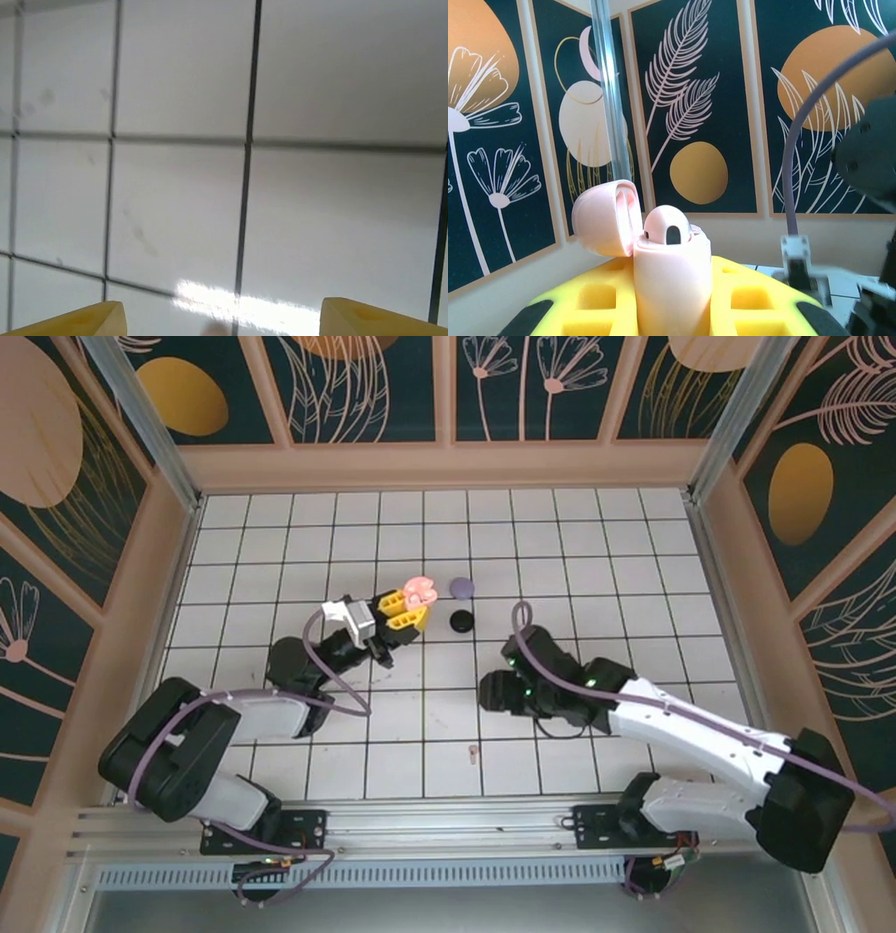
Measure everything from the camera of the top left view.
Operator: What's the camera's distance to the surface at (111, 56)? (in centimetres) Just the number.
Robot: 24.2
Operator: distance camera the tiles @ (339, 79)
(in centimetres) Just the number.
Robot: 18.5
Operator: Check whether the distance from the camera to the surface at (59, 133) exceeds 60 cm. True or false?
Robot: False.
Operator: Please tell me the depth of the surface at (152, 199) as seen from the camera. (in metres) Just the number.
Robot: 0.227
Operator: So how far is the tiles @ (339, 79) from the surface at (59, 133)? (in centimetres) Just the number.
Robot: 19.9
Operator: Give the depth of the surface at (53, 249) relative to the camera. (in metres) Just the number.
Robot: 0.261
